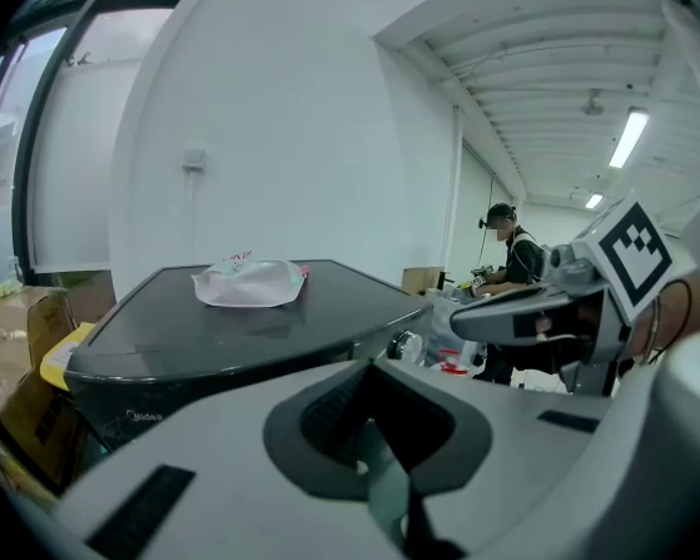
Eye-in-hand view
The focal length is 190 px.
the spot at pixel (309,118) distance from lens = 29.5 inches
the spot at pixel (246,396) distance from lens = 2.8 inches
the spot at pixel (284,383) distance from lens = 3.4 inches
the spot at pixel (441,321) distance from lens = 56.8 inches
